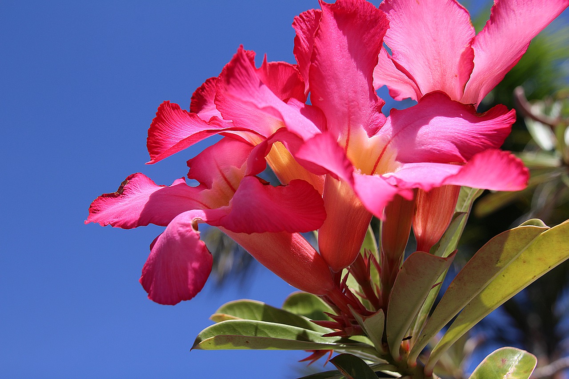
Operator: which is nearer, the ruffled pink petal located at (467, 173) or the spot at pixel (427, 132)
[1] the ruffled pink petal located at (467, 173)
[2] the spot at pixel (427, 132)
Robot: [1] the ruffled pink petal located at (467, 173)
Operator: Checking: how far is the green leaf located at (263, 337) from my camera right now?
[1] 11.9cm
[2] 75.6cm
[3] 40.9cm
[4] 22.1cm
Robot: [4] 22.1cm
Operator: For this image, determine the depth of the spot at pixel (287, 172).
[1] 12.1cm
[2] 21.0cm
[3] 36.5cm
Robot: [2] 21.0cm
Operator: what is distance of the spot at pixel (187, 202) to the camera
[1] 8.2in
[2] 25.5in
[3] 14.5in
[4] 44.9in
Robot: [1] 8.2in
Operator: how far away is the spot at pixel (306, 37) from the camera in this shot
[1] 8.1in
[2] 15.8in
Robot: [1] 8.1in
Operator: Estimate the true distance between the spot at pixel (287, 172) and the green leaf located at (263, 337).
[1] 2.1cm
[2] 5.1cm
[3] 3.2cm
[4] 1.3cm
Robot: [2] 5.1cm
